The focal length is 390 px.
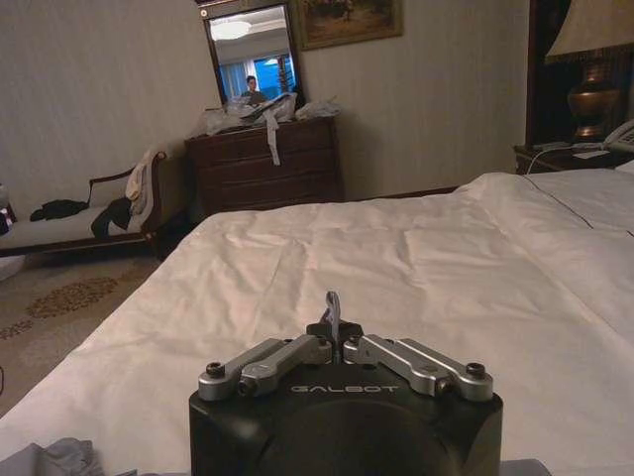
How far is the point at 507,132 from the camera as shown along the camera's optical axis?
10.840 feet

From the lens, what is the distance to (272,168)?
3.027m

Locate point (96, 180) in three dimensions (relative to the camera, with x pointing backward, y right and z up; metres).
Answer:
(-3.638, -2.032, 0.565)

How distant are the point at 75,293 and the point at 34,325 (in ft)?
1.343

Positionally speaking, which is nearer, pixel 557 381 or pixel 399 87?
pixel 557 381

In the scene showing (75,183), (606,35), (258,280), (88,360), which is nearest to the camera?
(88,360)

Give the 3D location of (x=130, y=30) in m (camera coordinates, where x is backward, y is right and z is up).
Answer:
(-3.201, -1.513, 1.754)

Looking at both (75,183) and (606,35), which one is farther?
(75,183)

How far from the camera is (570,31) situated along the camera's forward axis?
6.125ft

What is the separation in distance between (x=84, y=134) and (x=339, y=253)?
3.399 meters

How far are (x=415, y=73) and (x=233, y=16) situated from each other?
5.058ft

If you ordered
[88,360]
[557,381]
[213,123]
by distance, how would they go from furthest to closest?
[213,123] > [88,360] > [557,381]

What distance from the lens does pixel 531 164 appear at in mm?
1948

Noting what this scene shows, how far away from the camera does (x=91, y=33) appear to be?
10.593 ft

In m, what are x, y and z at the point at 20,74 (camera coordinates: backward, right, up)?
(-3.384, -2.565, 1.460)

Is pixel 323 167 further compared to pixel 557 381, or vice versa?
pixel 323 167

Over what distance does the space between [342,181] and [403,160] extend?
2.436 feet

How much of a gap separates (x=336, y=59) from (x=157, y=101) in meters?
1.599

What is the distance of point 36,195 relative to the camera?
3.776 meters

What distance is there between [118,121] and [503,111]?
11.049 feet

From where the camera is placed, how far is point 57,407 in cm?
65.8

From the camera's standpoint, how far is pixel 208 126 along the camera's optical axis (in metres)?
3.017

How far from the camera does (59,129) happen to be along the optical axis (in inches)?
139.12
